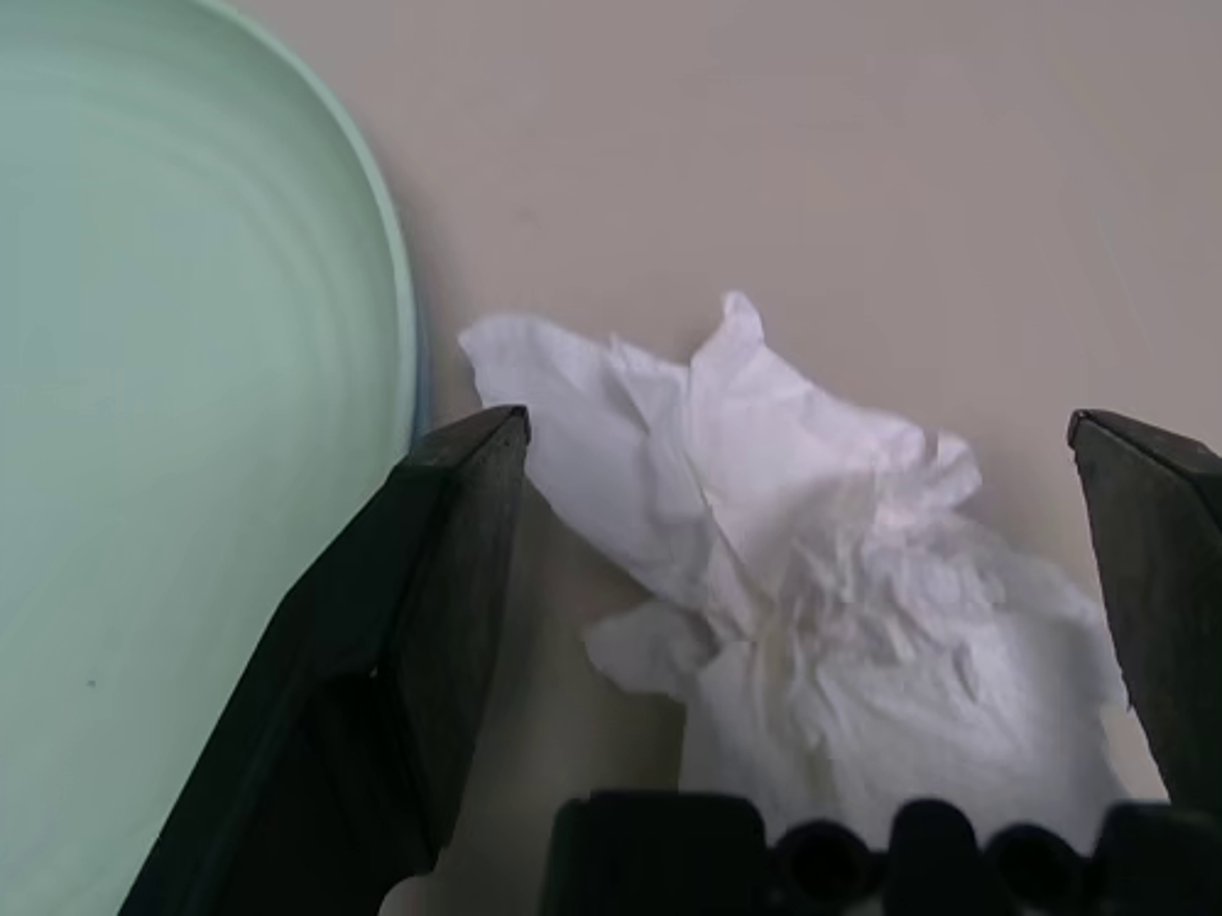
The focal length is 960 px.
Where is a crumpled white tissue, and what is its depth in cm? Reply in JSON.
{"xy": [794, 584], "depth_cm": 12.4}
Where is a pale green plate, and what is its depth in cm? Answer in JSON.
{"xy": [145, 402], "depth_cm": 15.8}
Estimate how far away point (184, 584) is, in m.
0.141
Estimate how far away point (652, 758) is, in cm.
13.9
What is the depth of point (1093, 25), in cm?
21.5
